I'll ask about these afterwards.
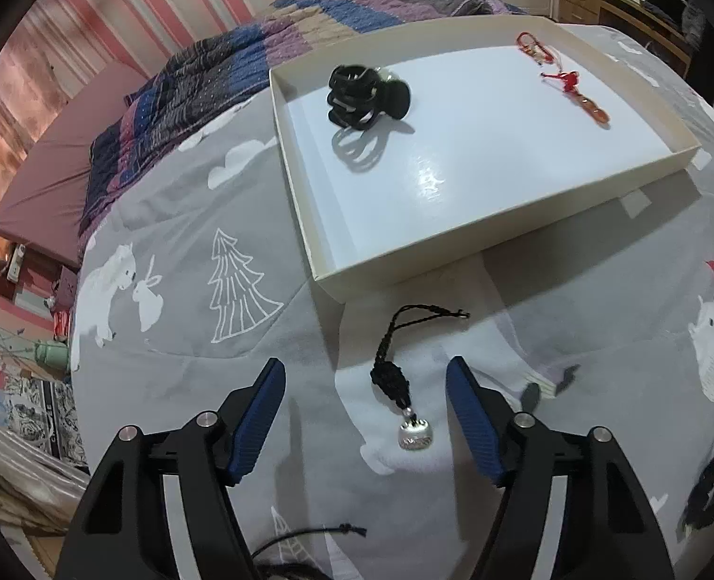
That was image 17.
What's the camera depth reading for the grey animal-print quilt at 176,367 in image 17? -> 16.2 cm
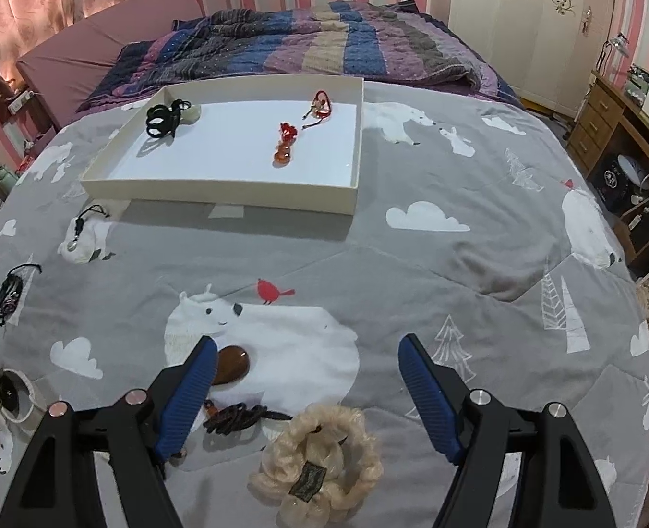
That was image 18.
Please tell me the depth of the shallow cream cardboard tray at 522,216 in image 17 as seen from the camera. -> 11.5 cm
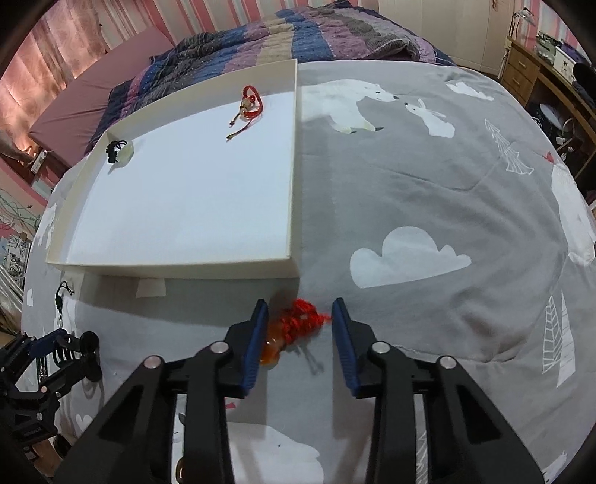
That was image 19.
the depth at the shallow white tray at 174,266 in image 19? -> 11.9 cm
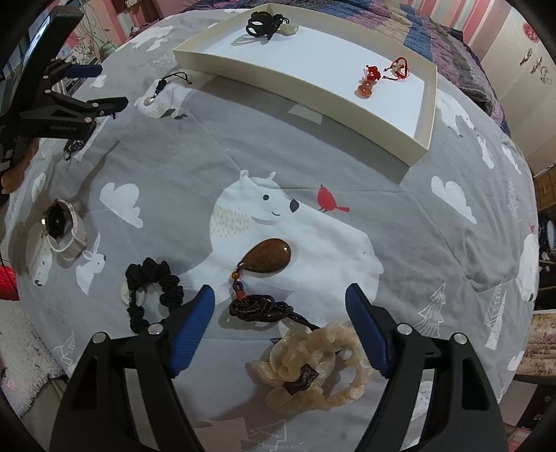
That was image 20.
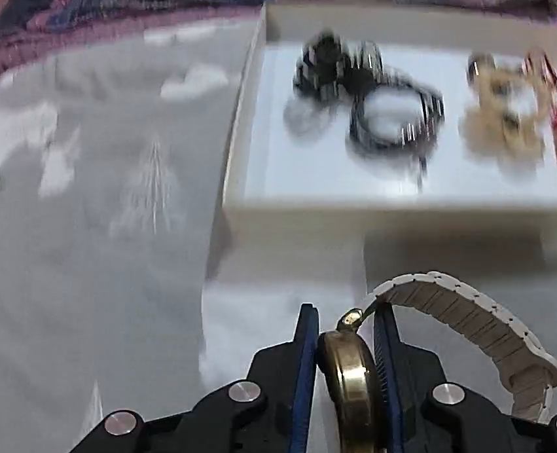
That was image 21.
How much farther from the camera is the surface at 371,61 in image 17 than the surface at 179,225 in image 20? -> 5.2 cm
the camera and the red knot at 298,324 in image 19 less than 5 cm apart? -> no
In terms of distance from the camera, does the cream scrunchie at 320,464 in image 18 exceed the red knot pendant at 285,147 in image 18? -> no
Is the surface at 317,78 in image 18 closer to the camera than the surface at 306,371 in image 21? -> no
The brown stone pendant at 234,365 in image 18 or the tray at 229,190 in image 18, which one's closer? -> the brown stone pendant
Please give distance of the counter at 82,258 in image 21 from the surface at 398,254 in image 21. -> 19.5 cm
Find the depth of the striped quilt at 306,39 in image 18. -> 114.0 cm
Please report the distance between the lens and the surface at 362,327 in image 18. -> 21.2 cm
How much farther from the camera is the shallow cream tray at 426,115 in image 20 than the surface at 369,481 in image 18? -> 5.9 cm
